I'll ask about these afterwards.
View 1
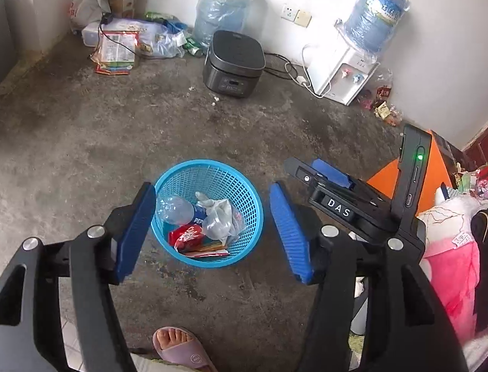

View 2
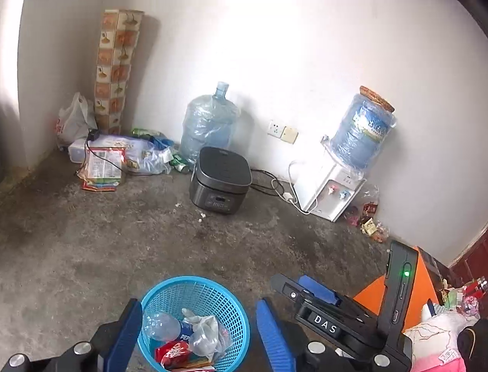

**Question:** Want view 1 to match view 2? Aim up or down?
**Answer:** up

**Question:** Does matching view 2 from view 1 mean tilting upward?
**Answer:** yes

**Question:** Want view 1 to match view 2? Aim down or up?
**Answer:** up

